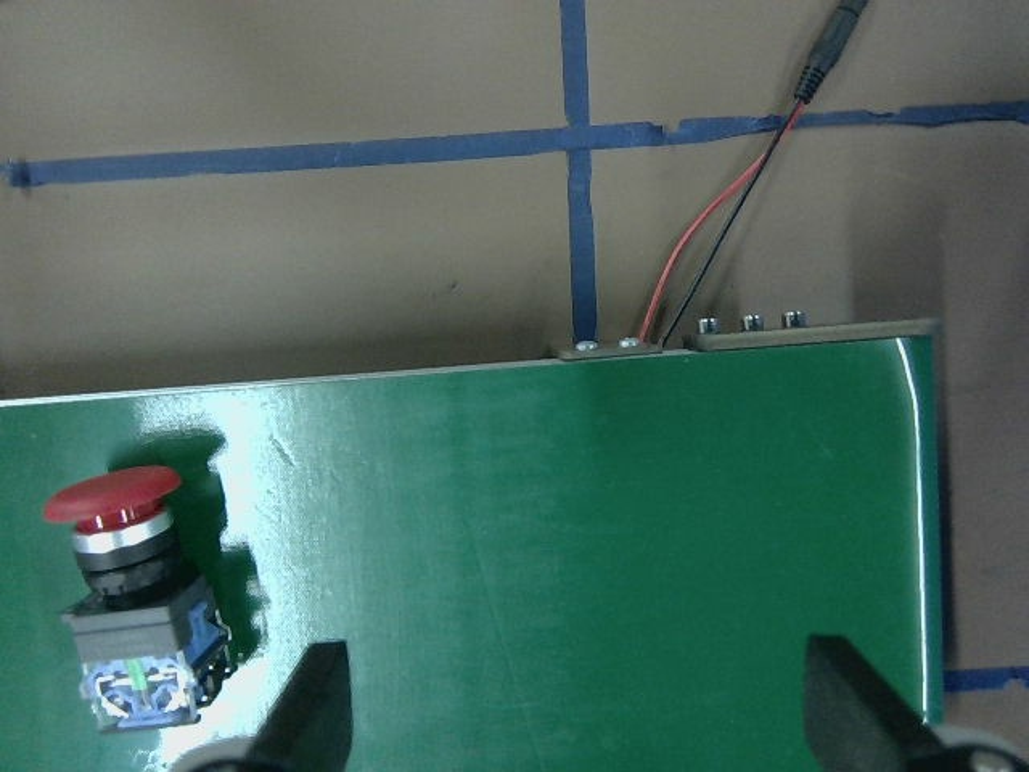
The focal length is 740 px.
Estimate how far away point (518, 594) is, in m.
0.253
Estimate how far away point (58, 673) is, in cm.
25.9
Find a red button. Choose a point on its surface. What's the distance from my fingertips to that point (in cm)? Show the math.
Where the fingertips would meet: pixel (574, 660), depth ≈ 16.0 cm
Red button: pixel (119, 499), depth ≈ 23.5 cm
Ahead = object depth − fingertip depth = 23.5 − 16.0 = 7.5 cm
Right of the fingertips ≈ -13.9 cm
Down from the fingertips ≈ -2.3 cm
Straight-line distance = √(ahead² + right² + down²) = √(7.5² + (-13.9)² + (-2.3)²) = 16.0 cm
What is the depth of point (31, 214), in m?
0.316
